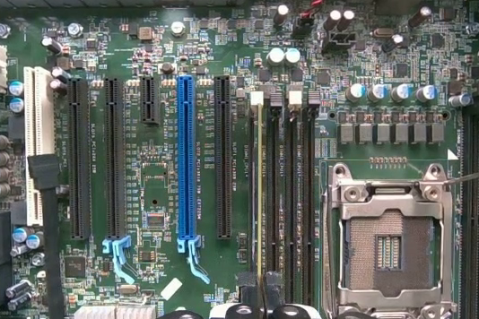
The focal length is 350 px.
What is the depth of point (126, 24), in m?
0.201
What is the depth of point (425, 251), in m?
0.204
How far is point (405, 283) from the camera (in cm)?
20.4
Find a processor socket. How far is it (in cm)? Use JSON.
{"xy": [390, 241], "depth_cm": 20.4}
